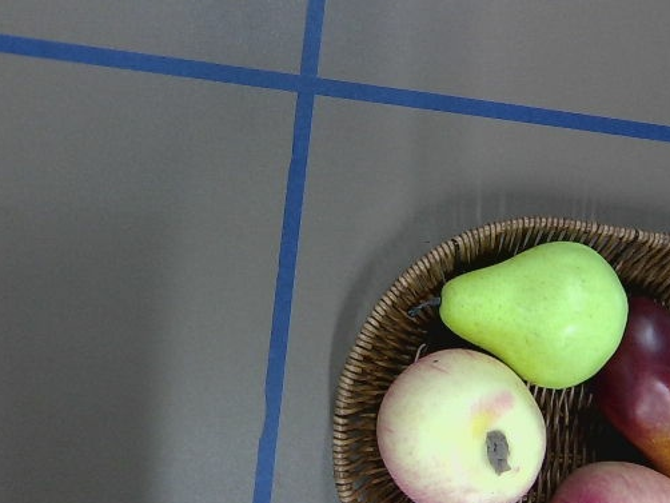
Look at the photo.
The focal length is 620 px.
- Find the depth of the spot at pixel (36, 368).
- 33.7 cm
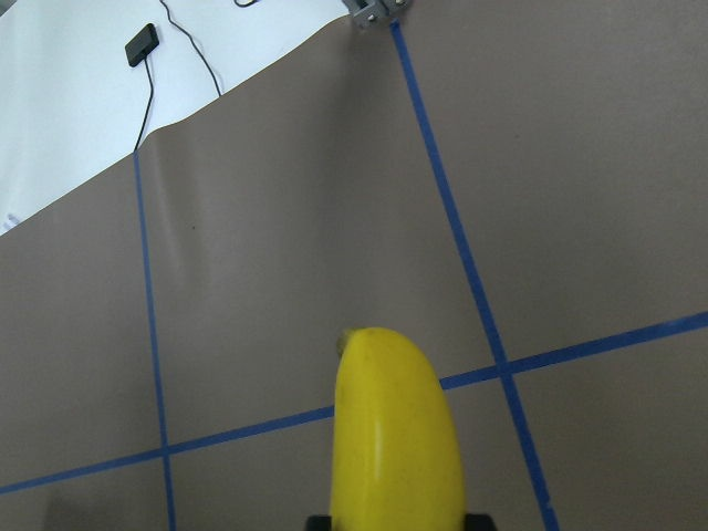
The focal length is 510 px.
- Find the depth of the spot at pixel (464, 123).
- 46.5 cm
